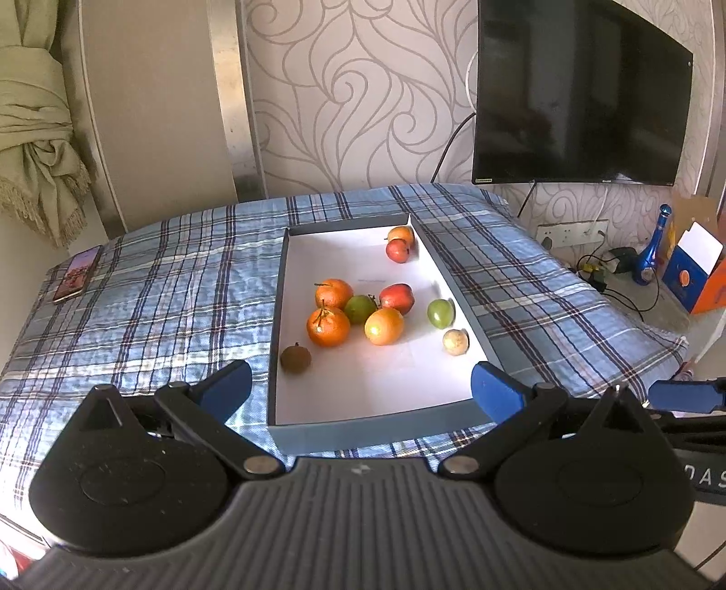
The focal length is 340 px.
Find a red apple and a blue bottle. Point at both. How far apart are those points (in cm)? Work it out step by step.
Red apple: at (397, 296), depth ≈ 32.8 cm
Blue bottle: at (644, 271), depth ≈ 89.3 cm
Offset across the image ≈ 96.5 cm
Depth offset = 89.3 - 32.8 = 56.5 cm
Distance = √(offset across the image² + depth offset²) = √(96.5² + 56.5²) = 111.8 cm
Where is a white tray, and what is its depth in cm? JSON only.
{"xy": [361, 394], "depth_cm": 27.1}
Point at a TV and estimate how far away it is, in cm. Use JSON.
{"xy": [583, 95], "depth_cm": 59.1}
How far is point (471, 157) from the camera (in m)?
0.742
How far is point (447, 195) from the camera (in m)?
0.583
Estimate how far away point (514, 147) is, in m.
0.656
